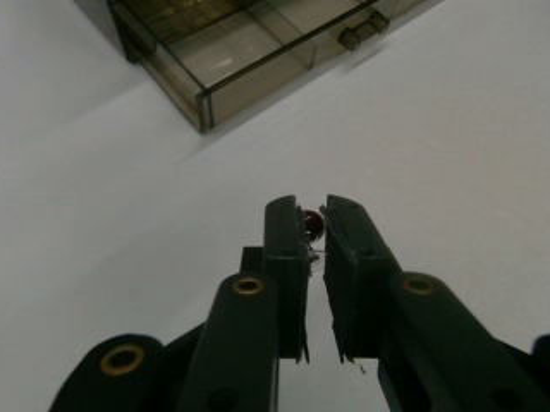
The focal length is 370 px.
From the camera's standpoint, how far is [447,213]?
18.8cm

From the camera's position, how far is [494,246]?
0.18 metres

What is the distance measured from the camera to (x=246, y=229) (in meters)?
0.18

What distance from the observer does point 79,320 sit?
154 millimetres

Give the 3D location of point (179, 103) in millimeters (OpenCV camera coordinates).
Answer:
(-53, -56, 205)

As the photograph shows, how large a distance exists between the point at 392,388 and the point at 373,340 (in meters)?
0.01

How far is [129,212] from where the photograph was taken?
0.582 ft

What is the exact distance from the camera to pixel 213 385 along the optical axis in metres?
0.05

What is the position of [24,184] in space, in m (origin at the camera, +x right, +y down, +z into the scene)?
(-0.122, -0.011, 0.180)

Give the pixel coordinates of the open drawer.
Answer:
(253,52)

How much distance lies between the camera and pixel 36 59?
21.7 cm

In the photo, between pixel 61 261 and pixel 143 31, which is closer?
pixel 61 261

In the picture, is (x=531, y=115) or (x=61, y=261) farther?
(x=531, y=115)

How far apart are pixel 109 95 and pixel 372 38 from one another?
6.58 inches

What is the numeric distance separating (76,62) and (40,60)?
0.02 metres

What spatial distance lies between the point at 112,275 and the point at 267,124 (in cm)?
11.0

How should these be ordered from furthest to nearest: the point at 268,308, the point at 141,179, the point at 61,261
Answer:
the point at 141,179
the point at 61,261
the point at 268,308

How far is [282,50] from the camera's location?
0.19 m
